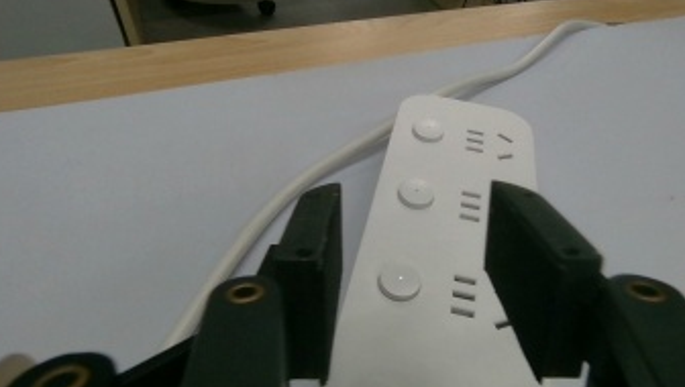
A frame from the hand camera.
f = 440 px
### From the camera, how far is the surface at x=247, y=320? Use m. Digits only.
0.065

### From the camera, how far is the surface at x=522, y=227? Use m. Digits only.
0.082

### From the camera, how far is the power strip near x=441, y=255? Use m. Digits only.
0.160

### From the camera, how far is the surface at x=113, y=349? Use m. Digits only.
0.165

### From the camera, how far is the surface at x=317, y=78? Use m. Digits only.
0.293

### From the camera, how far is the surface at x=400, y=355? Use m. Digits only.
0.134

